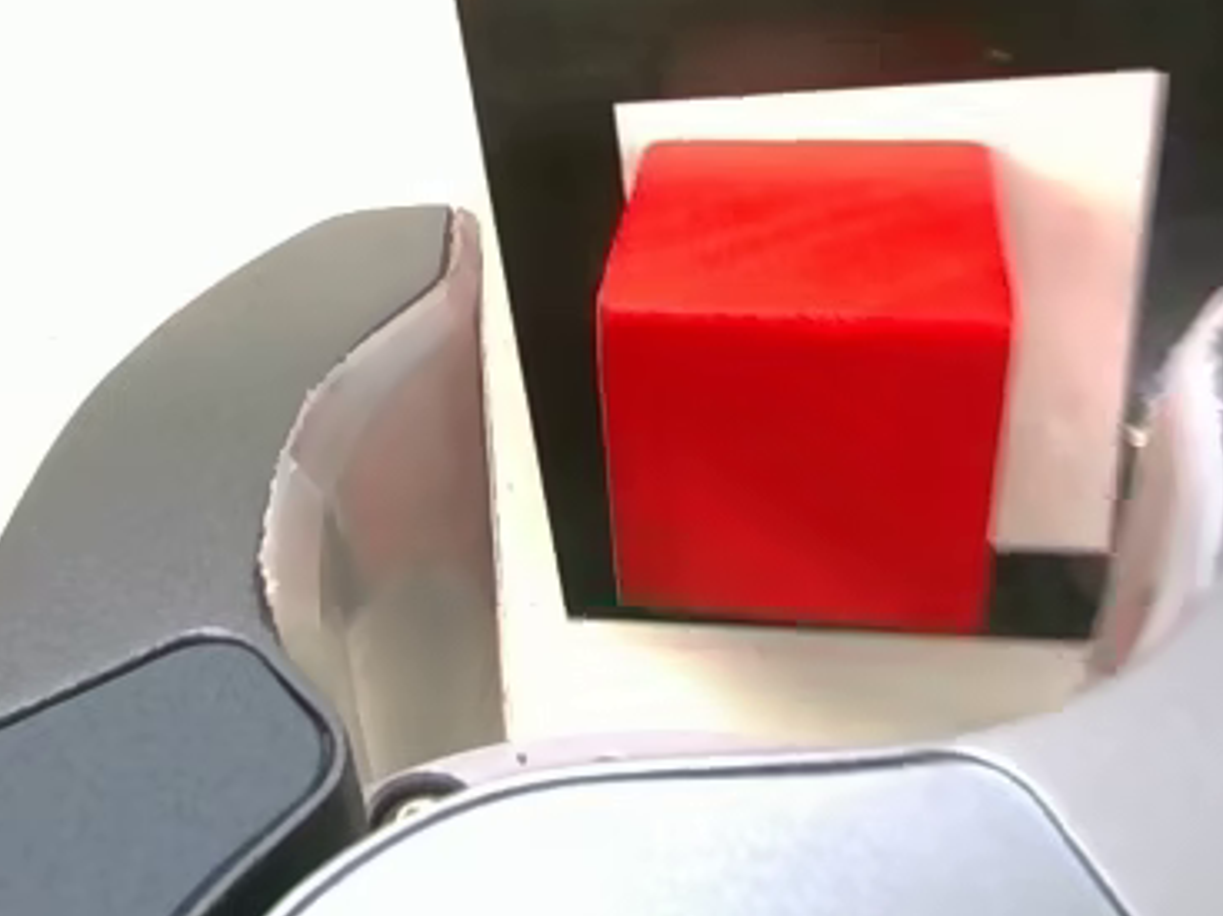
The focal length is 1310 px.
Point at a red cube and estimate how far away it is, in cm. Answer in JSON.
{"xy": [804, 314], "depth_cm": 12.7}
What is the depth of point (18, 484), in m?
0.227
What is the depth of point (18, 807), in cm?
6.6
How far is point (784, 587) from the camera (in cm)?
14.4
